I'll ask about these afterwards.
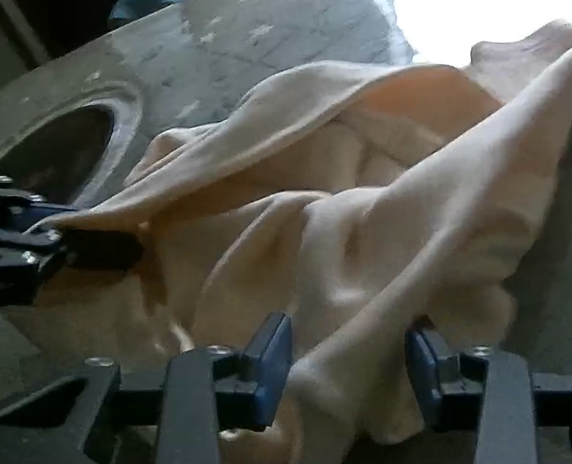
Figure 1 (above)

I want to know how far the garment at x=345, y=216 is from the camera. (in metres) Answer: 0.172 m
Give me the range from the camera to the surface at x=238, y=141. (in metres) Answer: 0.216 m
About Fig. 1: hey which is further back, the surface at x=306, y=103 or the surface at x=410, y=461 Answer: the surface at x=306, y=103
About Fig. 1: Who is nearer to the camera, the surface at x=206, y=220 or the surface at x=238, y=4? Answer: the surface at x=206, y=220
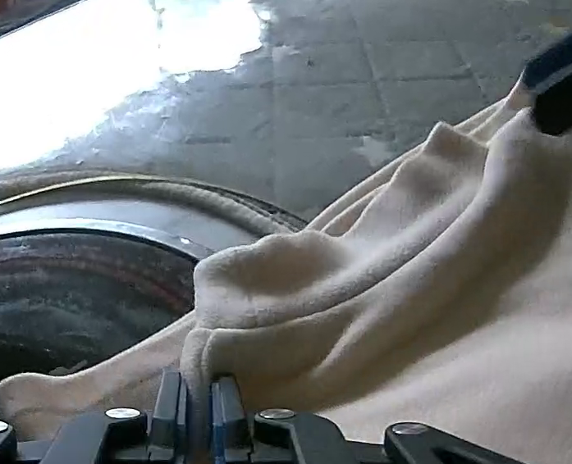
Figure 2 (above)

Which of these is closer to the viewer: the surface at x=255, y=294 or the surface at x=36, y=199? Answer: the surface at x=255, y=294
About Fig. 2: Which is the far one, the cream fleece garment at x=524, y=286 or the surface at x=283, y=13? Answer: the surface at x=283, y=13
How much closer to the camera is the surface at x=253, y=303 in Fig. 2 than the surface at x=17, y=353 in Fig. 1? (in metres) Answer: 0.136 m
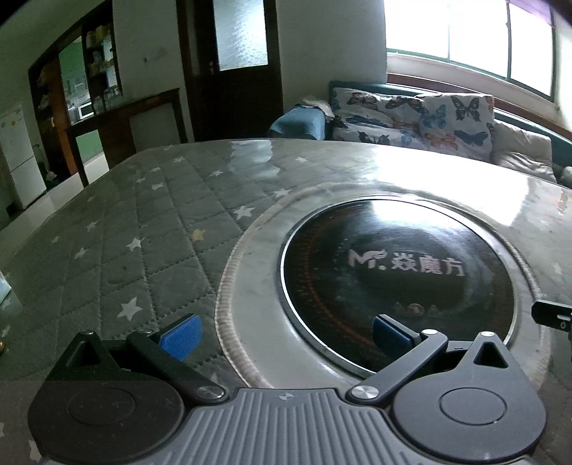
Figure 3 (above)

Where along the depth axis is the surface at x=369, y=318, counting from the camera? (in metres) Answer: 0.189 m
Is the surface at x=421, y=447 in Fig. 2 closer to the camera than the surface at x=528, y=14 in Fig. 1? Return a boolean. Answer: true
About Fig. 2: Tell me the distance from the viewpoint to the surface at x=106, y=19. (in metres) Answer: 0.431 m
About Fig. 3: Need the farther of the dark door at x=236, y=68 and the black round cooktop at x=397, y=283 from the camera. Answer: the dark door
